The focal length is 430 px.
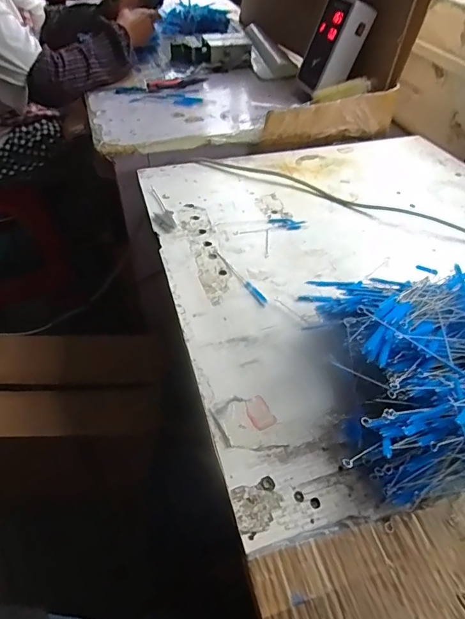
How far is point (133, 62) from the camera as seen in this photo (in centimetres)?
105.8

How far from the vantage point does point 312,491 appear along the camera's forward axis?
0.381 metres

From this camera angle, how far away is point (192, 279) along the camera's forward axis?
1.879ft

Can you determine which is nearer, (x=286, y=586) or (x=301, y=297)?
(x=286, y=586)

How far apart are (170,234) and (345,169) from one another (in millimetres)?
373

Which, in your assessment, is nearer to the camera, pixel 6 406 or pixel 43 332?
pixel 6 406

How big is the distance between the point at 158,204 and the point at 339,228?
0.293 meters

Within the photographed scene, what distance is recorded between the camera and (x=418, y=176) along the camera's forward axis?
0.783m

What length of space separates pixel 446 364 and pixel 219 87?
3.161 ft

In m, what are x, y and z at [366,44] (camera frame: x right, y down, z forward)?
(0.273, -0.538, 0.878)

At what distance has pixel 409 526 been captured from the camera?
356 millimetres

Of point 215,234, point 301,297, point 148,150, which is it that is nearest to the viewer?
point 301,297

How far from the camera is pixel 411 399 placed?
37.4 cm

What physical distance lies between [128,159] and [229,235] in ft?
0.997

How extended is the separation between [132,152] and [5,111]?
46.3 centimetres

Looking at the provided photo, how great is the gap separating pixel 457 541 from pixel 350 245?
402mm

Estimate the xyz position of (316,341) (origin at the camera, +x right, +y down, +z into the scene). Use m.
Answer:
(0.095, 0.037, 0.490)

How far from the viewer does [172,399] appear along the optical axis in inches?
34.60

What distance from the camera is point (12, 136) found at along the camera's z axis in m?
1.083

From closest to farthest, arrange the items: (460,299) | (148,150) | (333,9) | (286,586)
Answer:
(286,586) < (460,299) < (148,150) < (333,9)

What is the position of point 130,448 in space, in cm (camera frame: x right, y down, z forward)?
(-19.6, 26.8, 83.2)

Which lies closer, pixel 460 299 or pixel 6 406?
pixel 460 299

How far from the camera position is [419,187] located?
760mm
